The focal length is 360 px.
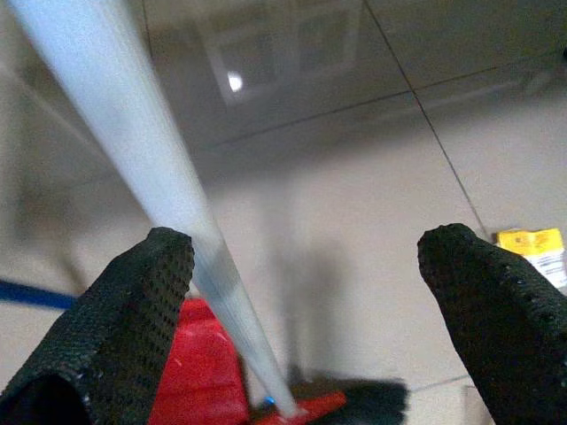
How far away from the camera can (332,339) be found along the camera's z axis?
0.563 m

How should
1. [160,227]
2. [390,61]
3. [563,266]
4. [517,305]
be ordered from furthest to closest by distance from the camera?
[390,61], [563,266], [160,227], [517,305]

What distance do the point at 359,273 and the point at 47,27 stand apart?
1.886 ft

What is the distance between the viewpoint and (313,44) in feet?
2.576

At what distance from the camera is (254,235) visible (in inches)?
25.03

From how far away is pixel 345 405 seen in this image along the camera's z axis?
1.710 feet

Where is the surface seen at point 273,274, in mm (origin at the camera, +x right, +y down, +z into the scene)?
(-17, 115, 609)

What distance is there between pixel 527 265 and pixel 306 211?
56.9 centimetres

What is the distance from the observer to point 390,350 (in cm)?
55.0

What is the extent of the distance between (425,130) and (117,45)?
69.5 cm

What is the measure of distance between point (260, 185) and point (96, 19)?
0.599 m

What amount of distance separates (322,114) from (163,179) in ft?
2.142

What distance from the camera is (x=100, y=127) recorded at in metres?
0.083

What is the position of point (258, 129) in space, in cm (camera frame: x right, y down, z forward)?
(-5.1, -15.7, 71.7)

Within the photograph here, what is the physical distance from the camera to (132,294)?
6.8cm

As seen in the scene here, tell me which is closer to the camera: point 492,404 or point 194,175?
point 492,404

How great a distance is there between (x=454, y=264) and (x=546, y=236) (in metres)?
0.635

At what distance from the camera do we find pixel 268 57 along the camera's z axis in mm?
787

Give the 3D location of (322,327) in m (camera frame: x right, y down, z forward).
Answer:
(0.062, 0.192, 0.570)

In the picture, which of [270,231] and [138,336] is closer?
[138,336]

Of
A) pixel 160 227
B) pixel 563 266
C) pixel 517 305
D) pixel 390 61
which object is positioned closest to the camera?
pixel 517 305

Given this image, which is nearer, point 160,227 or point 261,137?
point 160,227

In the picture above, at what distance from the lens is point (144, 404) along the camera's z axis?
0.070m
